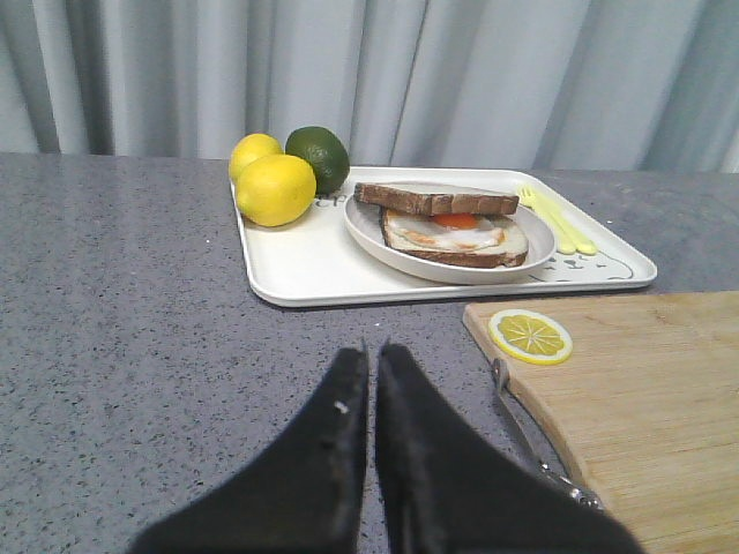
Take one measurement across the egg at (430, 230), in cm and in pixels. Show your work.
True size ≈ 11.0 cm
Endpoints: (388, 228), (504, 236)
Apparent size = √((504 − 388)² + (236 − 228)²) = 116 px
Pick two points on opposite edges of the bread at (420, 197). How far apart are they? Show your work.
True size ≈ 15.3 cm
Endpoints: (354, 192), (516, 206)
Apparent size = √((516 − 354)² + (206 − 192)²) = 163 px
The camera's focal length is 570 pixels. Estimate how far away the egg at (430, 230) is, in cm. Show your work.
Distance = focal length × true size ÷ apparent size = 570 × 11.0 ÷ 116 = 54.1 cm
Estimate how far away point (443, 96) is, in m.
0.739
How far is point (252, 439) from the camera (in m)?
0.312
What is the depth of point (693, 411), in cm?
36.1
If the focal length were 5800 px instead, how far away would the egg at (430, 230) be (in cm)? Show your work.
Distance = focal length × true size ÷ apparent size = 5800 × 11.0 ÷ 116 = 550.0 cm
